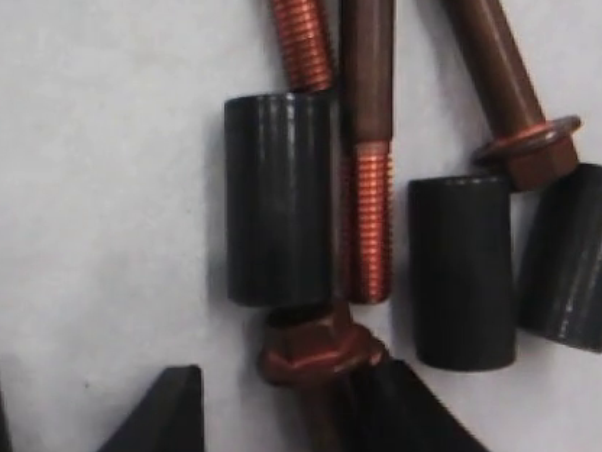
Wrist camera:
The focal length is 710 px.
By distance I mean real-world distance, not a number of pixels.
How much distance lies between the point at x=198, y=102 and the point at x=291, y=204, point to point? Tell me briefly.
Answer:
Around 26 mm, point to point.
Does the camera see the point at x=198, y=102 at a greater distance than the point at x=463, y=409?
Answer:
Nope.
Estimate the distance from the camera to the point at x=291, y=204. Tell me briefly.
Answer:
Around 112 mm.
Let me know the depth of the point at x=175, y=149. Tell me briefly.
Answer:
Around 121 mm.
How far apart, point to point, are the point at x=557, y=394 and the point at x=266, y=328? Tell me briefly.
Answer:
70 mm
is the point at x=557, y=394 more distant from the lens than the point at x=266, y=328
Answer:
Yep.
